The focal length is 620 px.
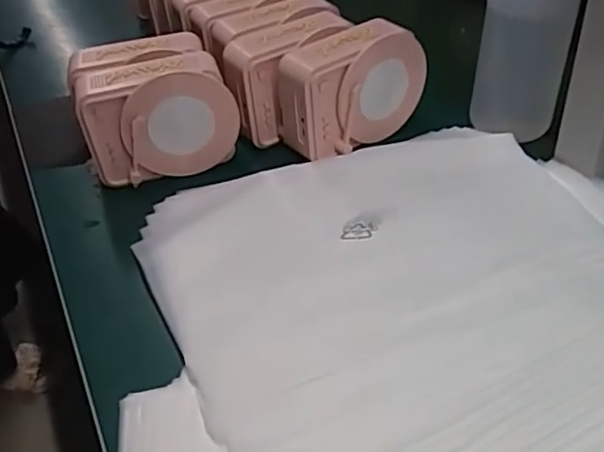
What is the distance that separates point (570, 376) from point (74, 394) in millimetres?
1198

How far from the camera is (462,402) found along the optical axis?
34.1 cm

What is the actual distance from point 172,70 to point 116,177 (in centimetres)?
11.2

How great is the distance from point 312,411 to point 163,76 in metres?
0.311

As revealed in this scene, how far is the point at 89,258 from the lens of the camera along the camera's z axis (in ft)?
1.657

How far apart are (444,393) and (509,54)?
326mm

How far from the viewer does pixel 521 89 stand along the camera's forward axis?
0.557 meters

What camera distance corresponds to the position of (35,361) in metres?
1.306

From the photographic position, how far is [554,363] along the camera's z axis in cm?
34.9

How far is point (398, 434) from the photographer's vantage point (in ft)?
1.091

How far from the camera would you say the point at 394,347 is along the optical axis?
0.385 meters

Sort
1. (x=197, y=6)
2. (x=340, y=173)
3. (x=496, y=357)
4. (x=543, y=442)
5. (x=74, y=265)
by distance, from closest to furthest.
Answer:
(x=543, y=442)
(x=496, y=357)
(x=74, y=265)
(x=340, y=173)
(x=197, y=6)

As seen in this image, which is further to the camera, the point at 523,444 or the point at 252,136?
the point at 252,136

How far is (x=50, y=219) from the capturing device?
541mm

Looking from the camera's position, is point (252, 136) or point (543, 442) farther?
point (252, 136)

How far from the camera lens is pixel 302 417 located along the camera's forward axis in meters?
0.351

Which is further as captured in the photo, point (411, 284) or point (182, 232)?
point (182, 232)

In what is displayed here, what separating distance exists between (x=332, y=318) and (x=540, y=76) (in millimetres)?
299

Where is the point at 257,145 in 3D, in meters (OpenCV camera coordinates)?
(-0.043, -0.077, 0.597)

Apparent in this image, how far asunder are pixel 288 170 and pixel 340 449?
292mm

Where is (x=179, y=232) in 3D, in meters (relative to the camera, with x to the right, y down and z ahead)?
(-0.101, 0.005, 0.512)

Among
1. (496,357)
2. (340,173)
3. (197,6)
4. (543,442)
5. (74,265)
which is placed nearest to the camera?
(543,442)

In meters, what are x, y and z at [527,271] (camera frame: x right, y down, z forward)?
(0.154, 0.031, 0.424)
